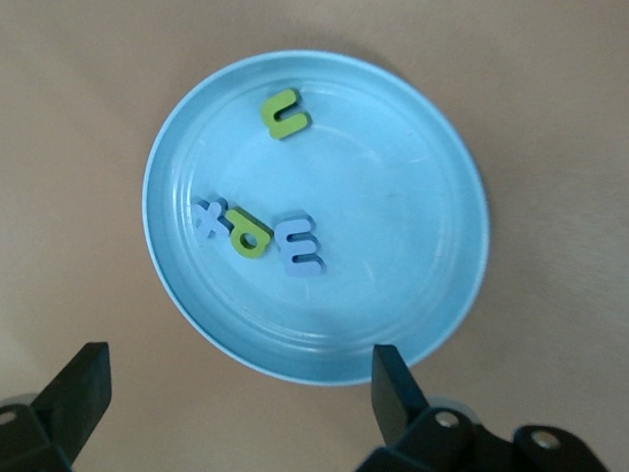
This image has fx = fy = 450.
Right or left: which way to slide the gripper toward the blue plate at (419, 264)?
Options: right | left
right
Forward distance along the gripper's axis, fingertips to the blue plate at (419, 264)?
Options: 18.9 centimeters | 9.0 centimeters
9.0 centimeters
vertical gripper-frame offset to the blue plate at (419, 264)?
up 1.8 centimeters
